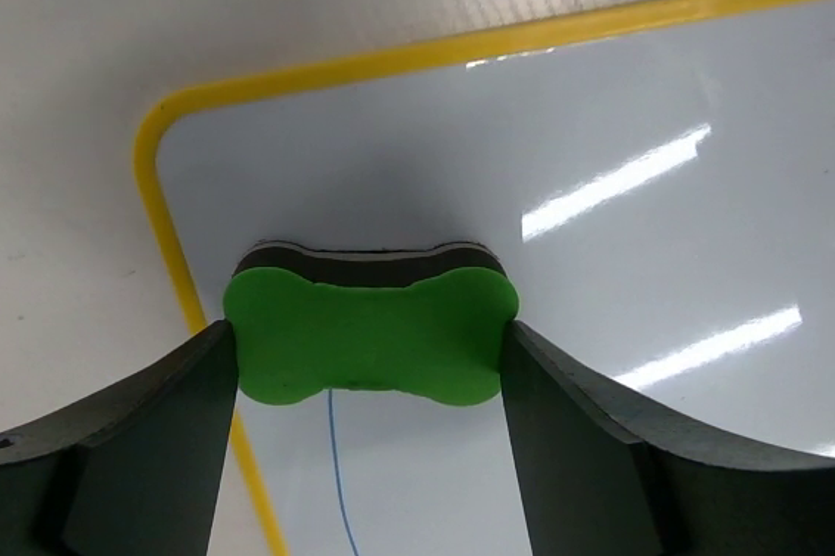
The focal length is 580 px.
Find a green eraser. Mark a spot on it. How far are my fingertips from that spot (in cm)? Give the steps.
Where the fingertips would meet: at (370, 331), depth ≈ 14.9 cm
Green eraser: at (410, 322), depth ≈ 14.1 cm
Forward = object depth − fingertip depth = 14.1 − 14.9 = -0.8 cm
Right of the fingertips ≈ 1.0 cm
Down from the fingertips ≈ -0.3 cm
Straight-line distance = √(forward² + right² + down²) = √((-0.8)² + 1.0² + (-0.3)²) = 1.3 cm
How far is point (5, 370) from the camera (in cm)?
17.7
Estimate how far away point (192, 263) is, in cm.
15.9
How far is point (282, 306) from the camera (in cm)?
13.9
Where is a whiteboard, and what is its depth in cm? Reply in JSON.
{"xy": [649, 177], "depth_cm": 14.5}
